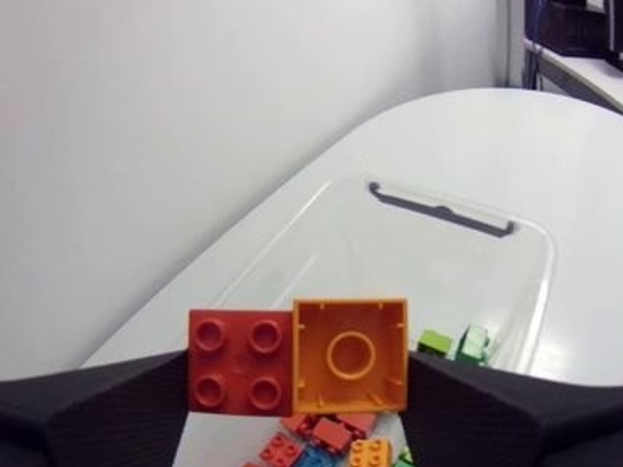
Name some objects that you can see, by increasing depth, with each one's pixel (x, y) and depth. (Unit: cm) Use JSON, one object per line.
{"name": "green toy brick", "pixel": [474, 342], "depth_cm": 28.1}
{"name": "green toy brick", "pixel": [430, 342], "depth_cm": 32.4}

